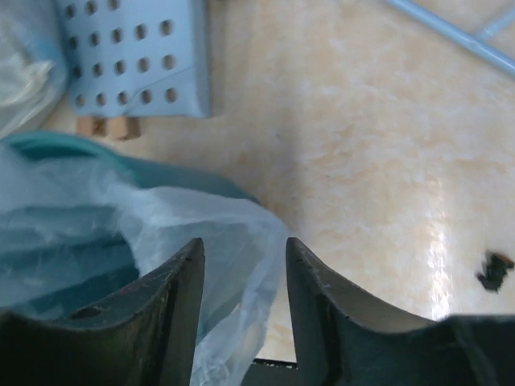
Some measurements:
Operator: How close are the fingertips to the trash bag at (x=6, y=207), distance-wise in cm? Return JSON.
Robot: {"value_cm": 17.5}
